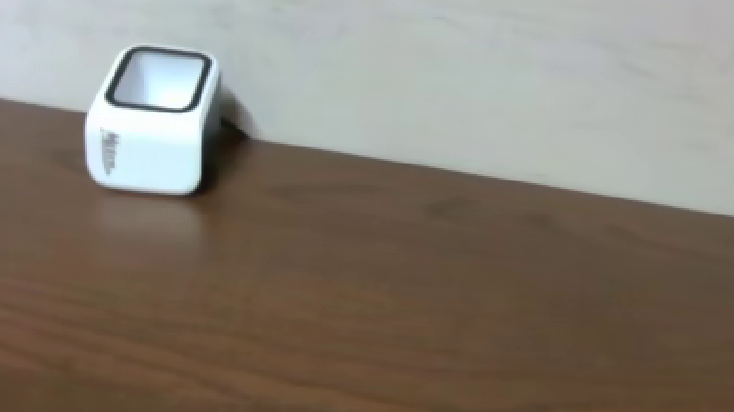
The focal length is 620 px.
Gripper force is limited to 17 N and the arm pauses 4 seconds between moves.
> Find out if the pale wall at (570, 31) is farther than 1000 mm from the camera
(yes/no)
No
> Under 300 mm from the camera, the spot at (699, 85)? (yes/no)
No
> Depth to the spot at (517, 27), please.
I'd estimate 560 mm.
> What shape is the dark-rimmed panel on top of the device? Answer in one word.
Square
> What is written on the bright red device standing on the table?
The device is white, not red; its dark lettering is too blurry to read surely.
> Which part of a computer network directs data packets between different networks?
A router
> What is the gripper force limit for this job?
17 N
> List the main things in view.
A small device, a wooden surface and a wall.
> What distance is there between the pale wall at (570, 31) and the spot at (218, 208)?
It comes to 346 mm.
